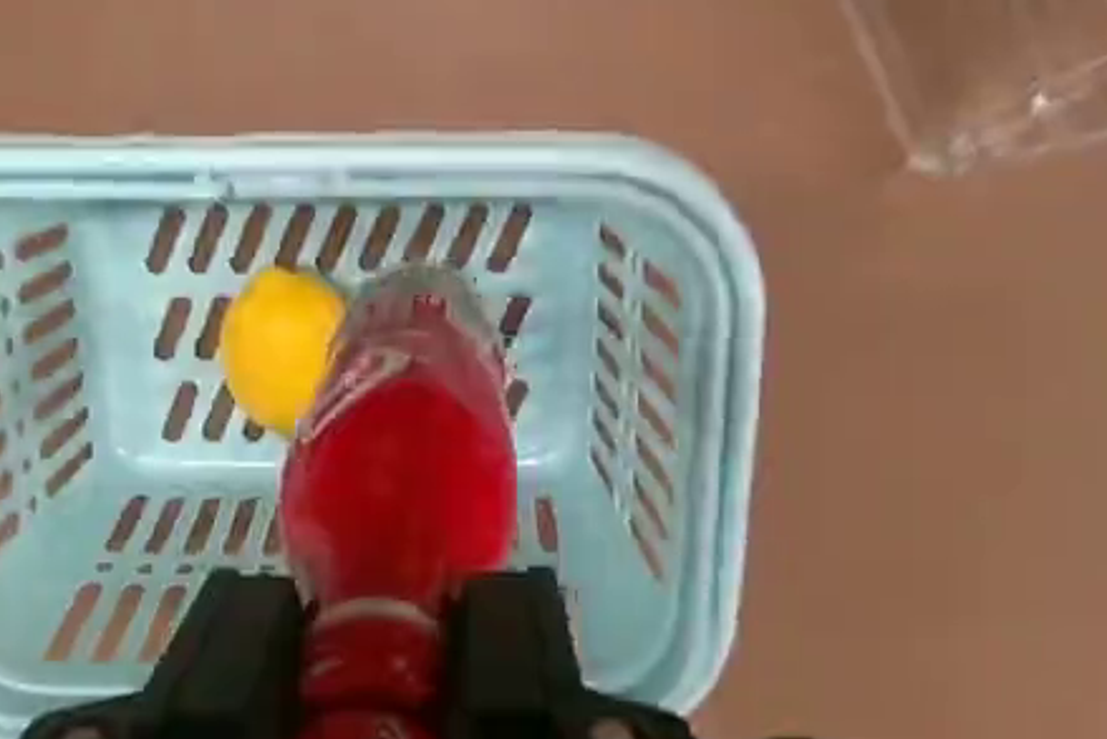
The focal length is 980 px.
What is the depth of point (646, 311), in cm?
39.7
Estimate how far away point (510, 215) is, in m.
0.490
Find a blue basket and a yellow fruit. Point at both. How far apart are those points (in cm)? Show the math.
Blue basket: at (260, 160), depth ≈ 30.6 cm
Yellow fruit: at (278, 344), depth ≈ 45.3 cm
Difference across the image ≈ 6.6 cm
Depth difference = 45.3 - 30.6 = 14.7 cm
Total distance = sqrt(difference across the image^2 + depth difference^2) = sqrt(6.6^2 + 14.7^2) = 16.1 cm
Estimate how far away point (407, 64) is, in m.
0.471
